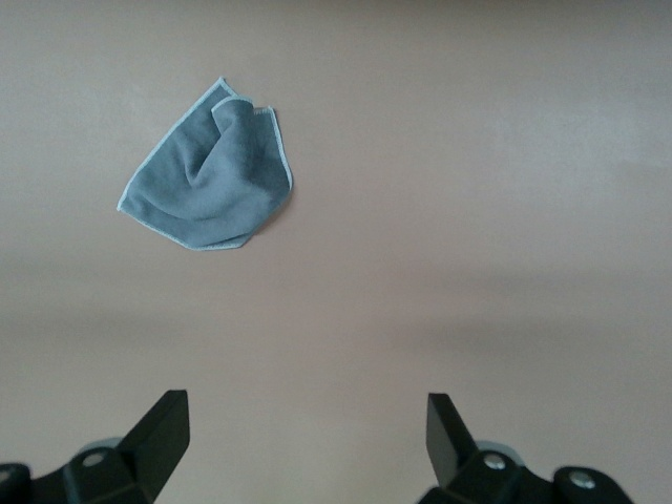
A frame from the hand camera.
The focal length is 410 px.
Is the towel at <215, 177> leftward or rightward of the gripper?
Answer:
The towel at <215, 177>? left.
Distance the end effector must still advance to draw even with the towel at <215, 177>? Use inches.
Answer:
15.0 in ahead.
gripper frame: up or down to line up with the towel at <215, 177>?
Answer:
It's up in the gripper's frame.
